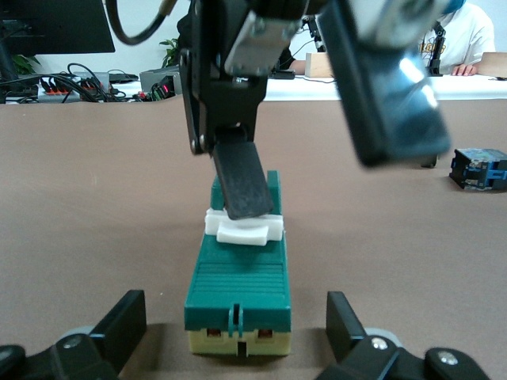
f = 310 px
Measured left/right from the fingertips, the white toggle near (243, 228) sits 0.4 cm to the right.
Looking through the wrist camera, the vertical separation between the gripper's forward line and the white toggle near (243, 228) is 4.5 cm up.
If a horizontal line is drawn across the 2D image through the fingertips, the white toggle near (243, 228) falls above it.
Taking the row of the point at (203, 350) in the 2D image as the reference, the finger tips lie above it.
